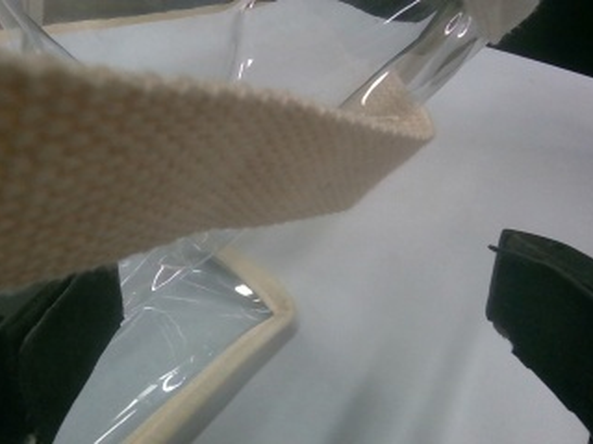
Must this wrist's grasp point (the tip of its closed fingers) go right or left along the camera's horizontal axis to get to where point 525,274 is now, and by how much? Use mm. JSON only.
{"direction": "right", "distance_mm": 42}

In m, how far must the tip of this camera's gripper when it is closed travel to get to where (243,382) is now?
0.067

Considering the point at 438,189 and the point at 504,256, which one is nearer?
the point at 504,256

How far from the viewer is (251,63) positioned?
399 millimetres

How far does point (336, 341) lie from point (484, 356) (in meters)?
0.066

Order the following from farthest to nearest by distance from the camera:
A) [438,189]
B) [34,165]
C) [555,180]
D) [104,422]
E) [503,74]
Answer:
1. [503,74]
2. [555,180]
3. [438,189]
4. [104,422]
5. [34,165]

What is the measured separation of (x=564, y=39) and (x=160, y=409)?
698 millimetres

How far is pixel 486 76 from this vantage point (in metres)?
0.458

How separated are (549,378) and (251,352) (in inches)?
3.95

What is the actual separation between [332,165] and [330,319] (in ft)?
0.407

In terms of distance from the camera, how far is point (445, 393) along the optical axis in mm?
165

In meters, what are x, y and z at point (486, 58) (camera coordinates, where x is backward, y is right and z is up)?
(-0.509, 0.230, 0.200)

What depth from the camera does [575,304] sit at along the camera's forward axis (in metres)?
0.068

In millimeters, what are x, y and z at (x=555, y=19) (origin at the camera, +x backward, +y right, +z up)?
(-586, 357, 282)

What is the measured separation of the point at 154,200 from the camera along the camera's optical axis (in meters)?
0.044

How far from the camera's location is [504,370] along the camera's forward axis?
178 mm

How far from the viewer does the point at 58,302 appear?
63 millimetres

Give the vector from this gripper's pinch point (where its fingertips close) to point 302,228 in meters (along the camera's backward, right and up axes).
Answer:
(-0.109, 0.003, 0.004)

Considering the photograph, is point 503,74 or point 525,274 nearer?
point 525,274

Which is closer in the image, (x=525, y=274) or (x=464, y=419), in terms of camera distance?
(x=525, y=274)

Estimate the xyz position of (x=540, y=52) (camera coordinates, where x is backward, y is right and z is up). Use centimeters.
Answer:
(-59.9, 34.5, 24.2)

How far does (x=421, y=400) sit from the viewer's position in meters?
0.160

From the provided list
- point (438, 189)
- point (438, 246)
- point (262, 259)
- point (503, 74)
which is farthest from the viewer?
point (503, 74)

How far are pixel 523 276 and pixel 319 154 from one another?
0.150ft

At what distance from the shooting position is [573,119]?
0.408 metres

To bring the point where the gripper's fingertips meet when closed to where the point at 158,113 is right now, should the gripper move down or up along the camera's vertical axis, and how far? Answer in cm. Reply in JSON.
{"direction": "up", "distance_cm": 1.6}

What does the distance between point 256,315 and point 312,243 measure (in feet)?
0.196
